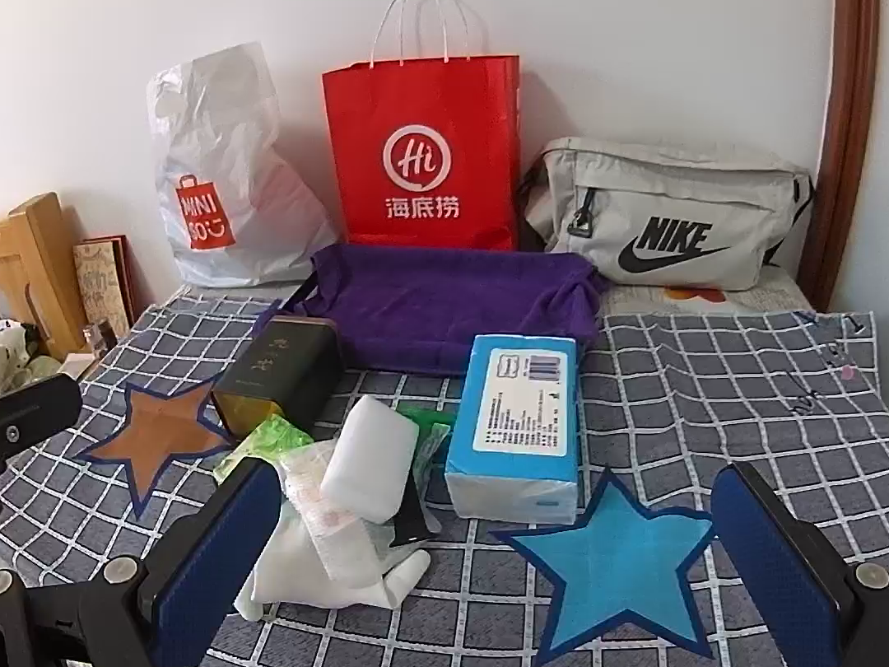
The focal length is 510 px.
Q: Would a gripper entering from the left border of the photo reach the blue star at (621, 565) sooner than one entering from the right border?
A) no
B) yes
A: A) no
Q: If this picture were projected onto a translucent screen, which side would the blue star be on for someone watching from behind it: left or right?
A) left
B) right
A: A) left
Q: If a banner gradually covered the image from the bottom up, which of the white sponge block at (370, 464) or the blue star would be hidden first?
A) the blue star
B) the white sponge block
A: A) the blue star
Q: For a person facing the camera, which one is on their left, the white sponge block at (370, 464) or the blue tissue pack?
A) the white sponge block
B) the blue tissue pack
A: B) the blue tissue pack
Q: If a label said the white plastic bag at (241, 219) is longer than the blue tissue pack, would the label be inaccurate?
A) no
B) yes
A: A) no
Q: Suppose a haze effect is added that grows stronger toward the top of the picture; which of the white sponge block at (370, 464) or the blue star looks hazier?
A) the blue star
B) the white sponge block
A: B) the white sponge block
